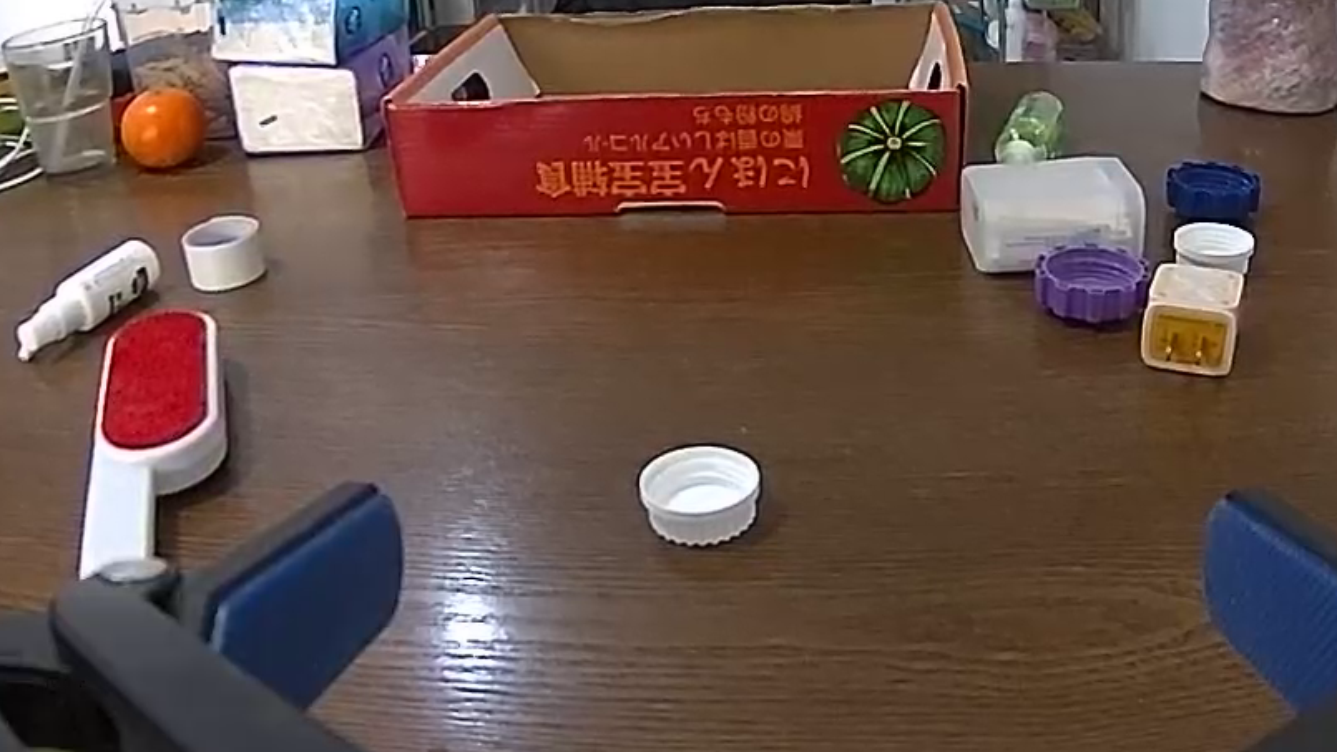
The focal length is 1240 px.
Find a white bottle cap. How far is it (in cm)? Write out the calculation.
Position in the image: (701, 490)
Edge pixels: (636, 496), (763, 496)
Size in the image = 763 - 636 = 127 px
Physical size ~ 4.3 cm
Depth = focal length * physical size / size in the image = 1240 * 4.3 / 127 = 42.0 cm
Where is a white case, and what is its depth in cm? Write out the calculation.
Position in the image: (1050, 213)
Edge pixels: (961, 223), (1146, 204)
Size in the image = sqrt((1146 - 961)**2 + (223 - 204)**2) = 186 px
Physical size ~ 9.0 cm
Depth = focal length * physical size / size in the image = 1240 * 9.0 / 186 = 60.0 cm
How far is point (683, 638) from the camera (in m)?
0.36
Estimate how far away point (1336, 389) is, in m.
0.48
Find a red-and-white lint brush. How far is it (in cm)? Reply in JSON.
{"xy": [150, 412], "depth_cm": 42.9}
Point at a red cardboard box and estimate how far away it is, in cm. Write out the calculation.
Position in the image: (676, 133)
Edge pixels: (387, 116), (963, 109)
Size in the image = sqrt((963 - 387)**2 + (116 - 109)**2) = 576 px
Physical size ~ 31.5 cm
Depth = focal length * physical size / size in the image = 1240 * 31.5 / 576 = 67.8 cm
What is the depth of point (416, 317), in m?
0.57
